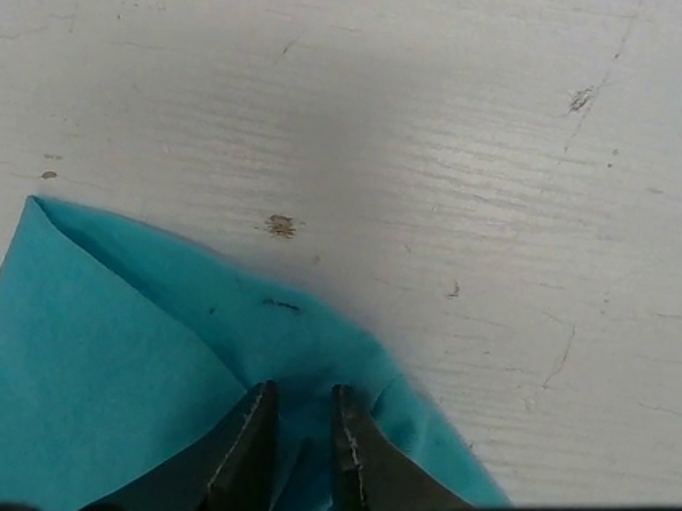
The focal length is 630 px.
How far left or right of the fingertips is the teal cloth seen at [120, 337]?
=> 42 mm left.
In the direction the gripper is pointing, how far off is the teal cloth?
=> About 9 mm, forward only.
